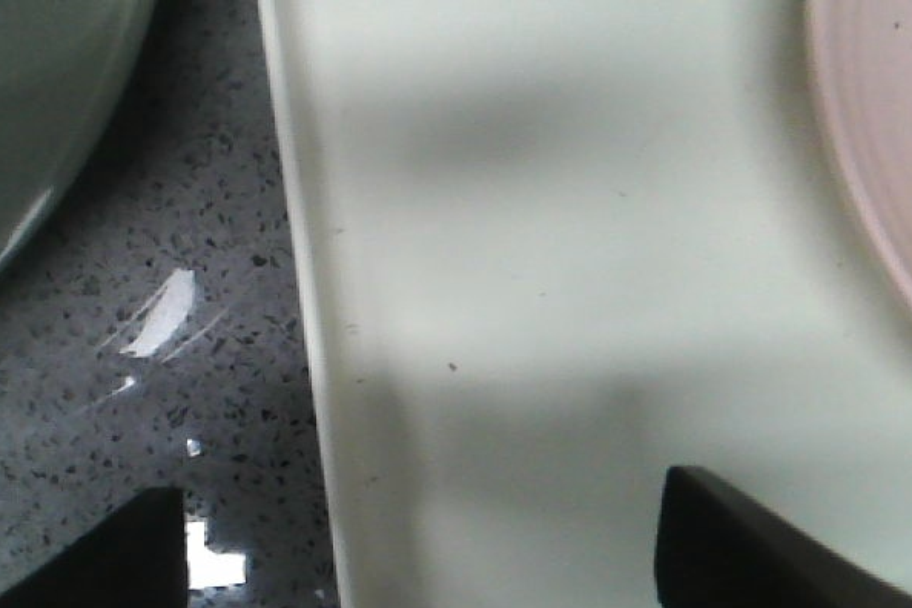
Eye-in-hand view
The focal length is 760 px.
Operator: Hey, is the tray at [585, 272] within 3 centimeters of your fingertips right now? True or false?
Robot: False
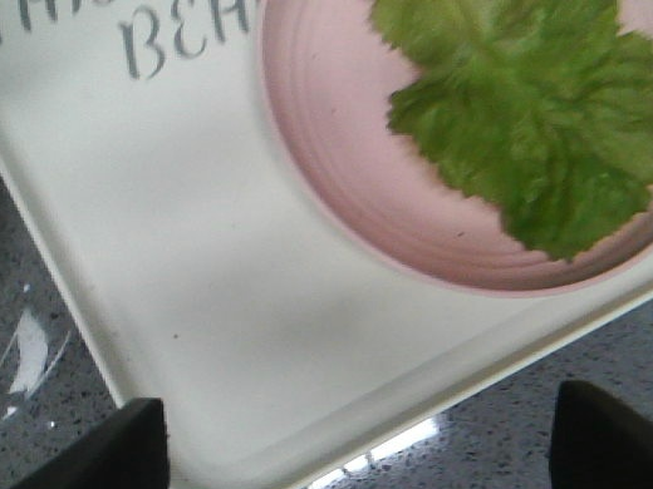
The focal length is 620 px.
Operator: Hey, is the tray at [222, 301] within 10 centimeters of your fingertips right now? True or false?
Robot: False
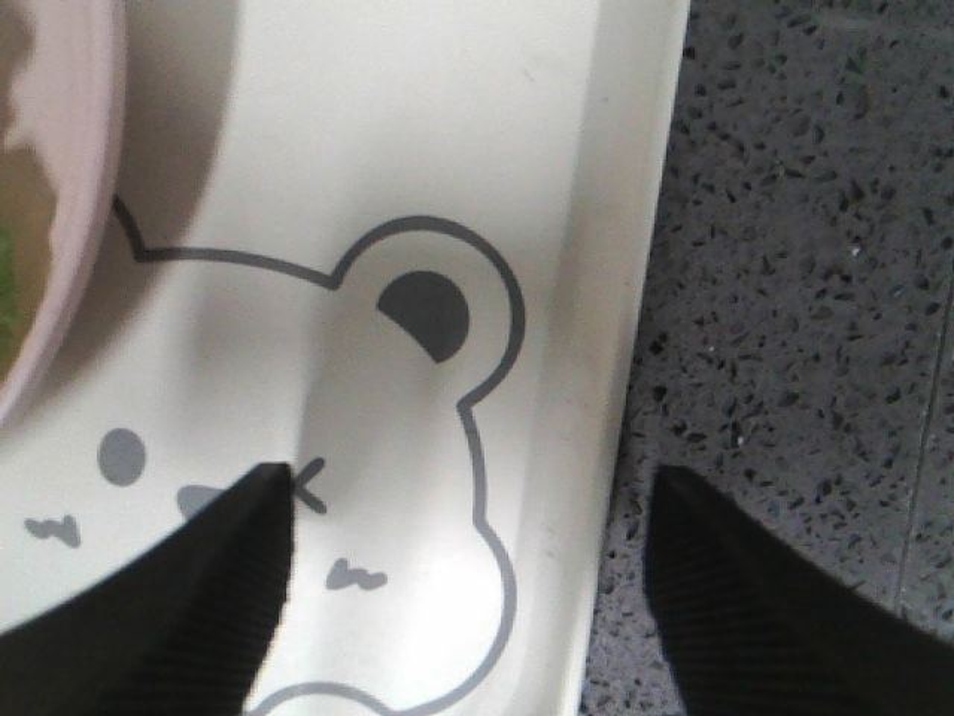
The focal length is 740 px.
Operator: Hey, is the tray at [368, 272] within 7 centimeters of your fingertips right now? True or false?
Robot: True
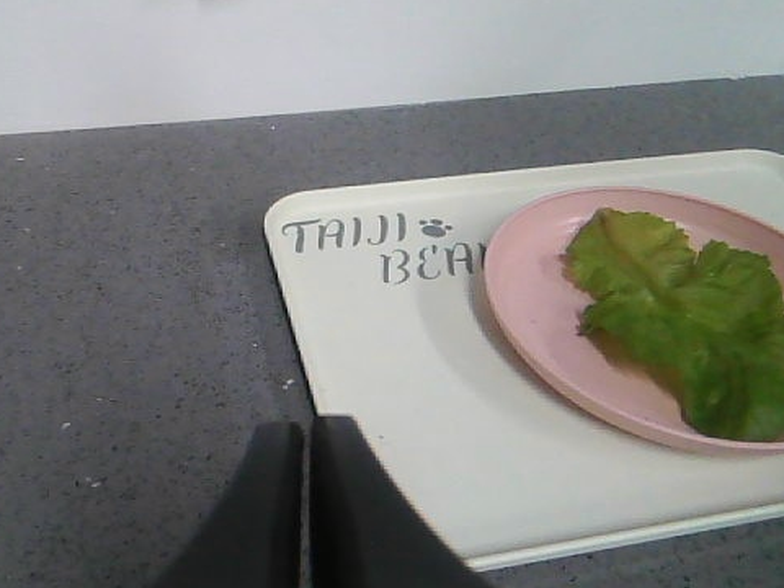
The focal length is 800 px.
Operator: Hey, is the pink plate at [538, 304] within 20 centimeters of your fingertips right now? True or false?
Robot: False
